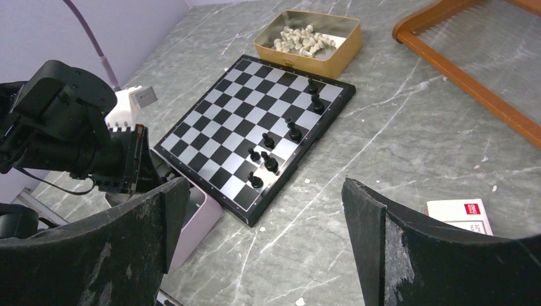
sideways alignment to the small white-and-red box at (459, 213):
right by 198 mm
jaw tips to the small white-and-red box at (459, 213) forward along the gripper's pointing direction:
54 mm
